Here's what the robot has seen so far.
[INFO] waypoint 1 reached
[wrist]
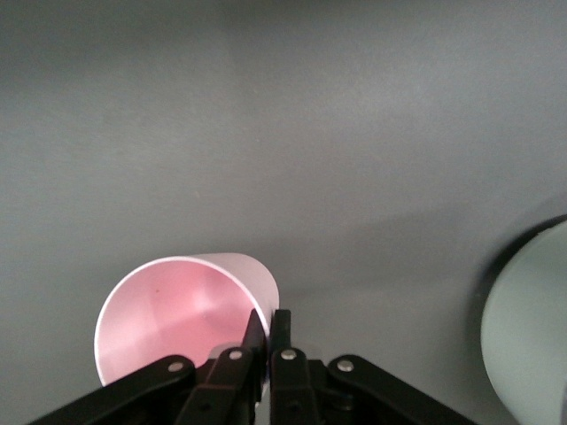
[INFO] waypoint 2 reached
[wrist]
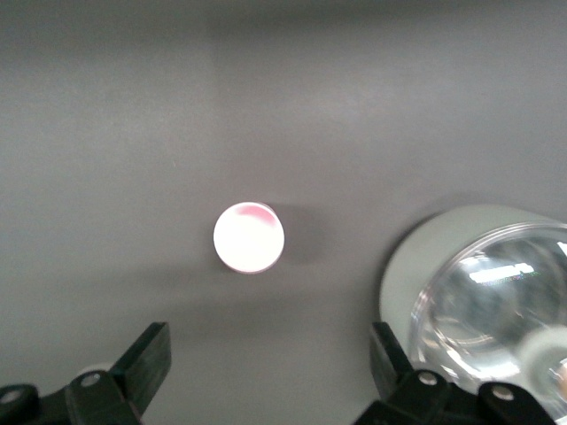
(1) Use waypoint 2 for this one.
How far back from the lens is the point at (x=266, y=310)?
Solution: Roughly 47.3 cm.
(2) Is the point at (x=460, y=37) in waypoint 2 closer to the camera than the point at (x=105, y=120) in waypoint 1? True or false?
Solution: False.
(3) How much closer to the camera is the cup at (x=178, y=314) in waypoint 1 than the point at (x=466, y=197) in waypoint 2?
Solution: 25.2 cm.
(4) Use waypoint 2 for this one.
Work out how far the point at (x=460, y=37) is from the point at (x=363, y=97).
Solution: Roughly 13.9 cm.
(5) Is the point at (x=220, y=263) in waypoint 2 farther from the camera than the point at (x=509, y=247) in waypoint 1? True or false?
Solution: True.
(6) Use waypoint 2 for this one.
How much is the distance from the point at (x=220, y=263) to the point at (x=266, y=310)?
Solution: Roughly 9.0 cm.
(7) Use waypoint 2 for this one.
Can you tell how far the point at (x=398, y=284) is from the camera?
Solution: Roughly 39.5 cm.
